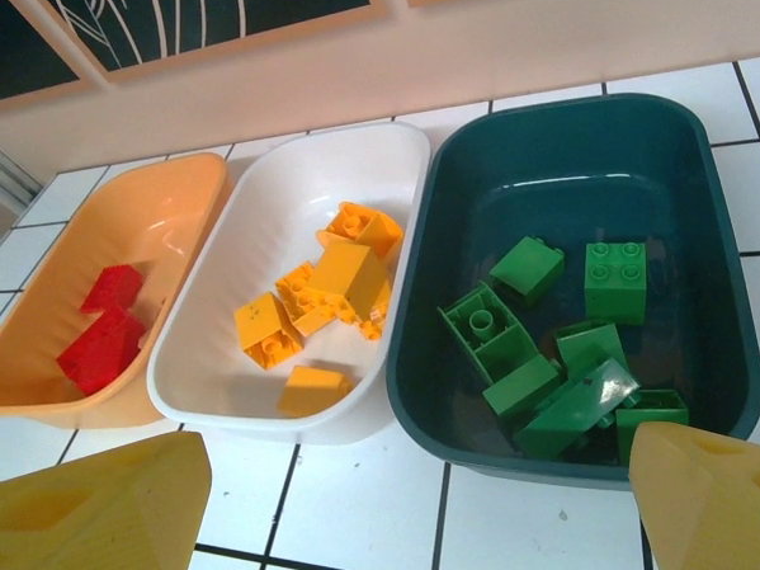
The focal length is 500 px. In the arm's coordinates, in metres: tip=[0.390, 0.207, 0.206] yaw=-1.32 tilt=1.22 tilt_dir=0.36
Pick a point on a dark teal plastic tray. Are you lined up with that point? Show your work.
Dark teal plastic tray: pixel (571, 170)
Where the gripper would land if lowered vertically: below the image
Error right in the image ≈ 0.073 m
Error up in the image ≈ 0.265 m
Image right, in the arm's axes = (cos(yaw), sin(yaw)) = (cos(-1.32), sin(-1.32)) = (0.248, -0.969)
Image up, in the arm's axes = (-sin(yaw), cos(yaw)) = (0.969, 0.248)
Move = error right × image right + error up × image up = 0.073 × (0.248, -0.969) + 0.265 × (0.969, 0.248) = (0.275, -0.005) m
Target = tip + move = (0.390, 0.207) + (0.275, -0.005) = (0.665, 0.202) m
Distance to move = √(0.275² + (-0.005)²) = 0.275 m
Lined up (within 0.02 m)? 0.275 ≥ 0.02, so no
